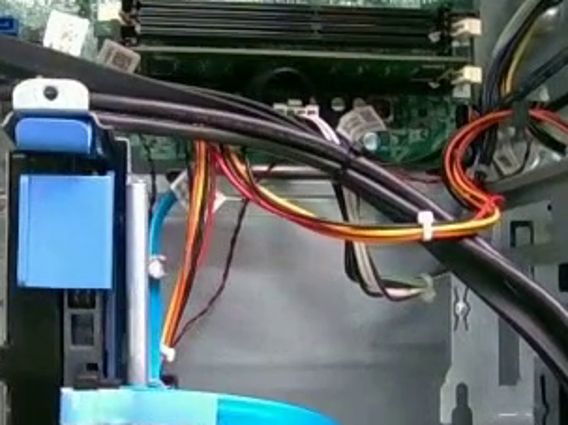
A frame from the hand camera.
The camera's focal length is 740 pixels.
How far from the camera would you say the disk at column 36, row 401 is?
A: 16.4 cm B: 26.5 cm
A: 16.4 cm

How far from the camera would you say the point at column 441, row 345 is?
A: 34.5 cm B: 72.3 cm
A: 34.5 cm

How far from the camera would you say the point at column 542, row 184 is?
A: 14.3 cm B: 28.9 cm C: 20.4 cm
B: 28.9 cm

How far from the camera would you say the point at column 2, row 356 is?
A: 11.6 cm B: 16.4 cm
B: 16.4 cm

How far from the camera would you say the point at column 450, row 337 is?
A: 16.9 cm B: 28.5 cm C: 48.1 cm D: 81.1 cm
B: 28.5 cm

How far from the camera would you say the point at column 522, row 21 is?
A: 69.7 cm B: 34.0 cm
B: 34.0 cm

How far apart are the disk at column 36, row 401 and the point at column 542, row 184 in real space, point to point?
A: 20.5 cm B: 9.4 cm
A: 20.5 cm

